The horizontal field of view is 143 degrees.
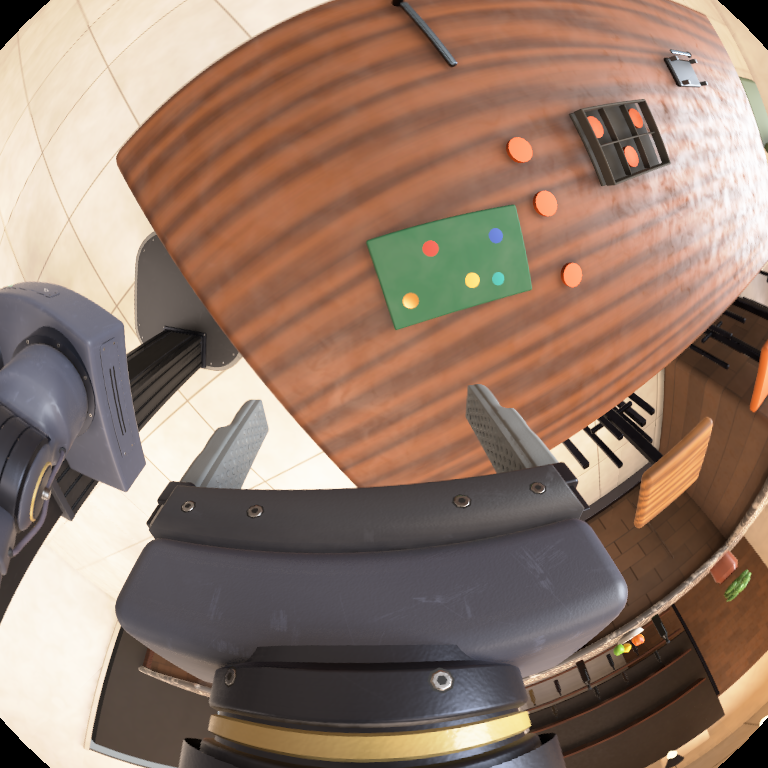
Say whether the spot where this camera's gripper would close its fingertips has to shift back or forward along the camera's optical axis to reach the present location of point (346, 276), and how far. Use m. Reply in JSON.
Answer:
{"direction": "forward", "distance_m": 0.193}

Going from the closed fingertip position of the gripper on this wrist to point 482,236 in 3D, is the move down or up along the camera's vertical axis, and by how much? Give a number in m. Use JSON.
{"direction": "up", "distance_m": 0.197}

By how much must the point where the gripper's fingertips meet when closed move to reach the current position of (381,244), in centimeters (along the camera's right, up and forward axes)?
(0.7, 17.8, 17.3)

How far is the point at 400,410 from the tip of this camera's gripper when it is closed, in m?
0.287

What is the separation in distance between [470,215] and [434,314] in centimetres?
13.6

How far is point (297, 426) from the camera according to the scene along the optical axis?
1.387 meters

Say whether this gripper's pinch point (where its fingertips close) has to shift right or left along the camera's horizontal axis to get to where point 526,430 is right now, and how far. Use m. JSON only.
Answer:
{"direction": "right", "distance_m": 0.069}

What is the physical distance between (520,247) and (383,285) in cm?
18.8

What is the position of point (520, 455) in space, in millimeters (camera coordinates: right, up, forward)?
(49, -26, 102)

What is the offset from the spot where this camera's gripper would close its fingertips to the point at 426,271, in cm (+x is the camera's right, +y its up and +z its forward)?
(6.2, 15.0, 19.2)

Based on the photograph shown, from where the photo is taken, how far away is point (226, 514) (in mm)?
65

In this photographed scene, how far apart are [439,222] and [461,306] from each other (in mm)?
111

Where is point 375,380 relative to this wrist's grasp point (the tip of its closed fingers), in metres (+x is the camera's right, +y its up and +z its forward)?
(-0.001, 0.018, 0.259)

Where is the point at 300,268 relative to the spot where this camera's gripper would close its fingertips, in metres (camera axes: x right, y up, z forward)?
(-0.091, 0.154, 0.183)

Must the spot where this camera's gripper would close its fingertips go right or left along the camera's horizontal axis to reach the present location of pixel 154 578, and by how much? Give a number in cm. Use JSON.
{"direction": "left", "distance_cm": 3.9}

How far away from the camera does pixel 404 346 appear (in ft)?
1.323

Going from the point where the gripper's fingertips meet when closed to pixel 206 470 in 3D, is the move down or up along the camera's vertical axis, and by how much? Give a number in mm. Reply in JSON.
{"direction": "down", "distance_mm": 19}

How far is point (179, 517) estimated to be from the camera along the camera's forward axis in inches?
2.44

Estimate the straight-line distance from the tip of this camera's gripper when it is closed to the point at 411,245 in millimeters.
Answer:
254

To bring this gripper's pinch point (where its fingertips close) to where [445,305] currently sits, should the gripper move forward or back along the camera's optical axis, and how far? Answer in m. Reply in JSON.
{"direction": "forward", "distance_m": 0.213}
